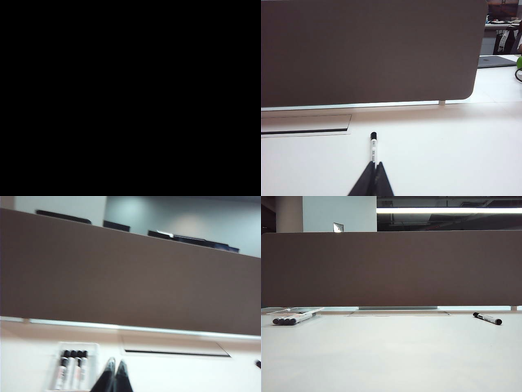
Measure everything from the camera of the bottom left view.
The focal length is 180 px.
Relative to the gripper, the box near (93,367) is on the left.
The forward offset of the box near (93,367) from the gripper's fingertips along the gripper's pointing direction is 240 millimeters.
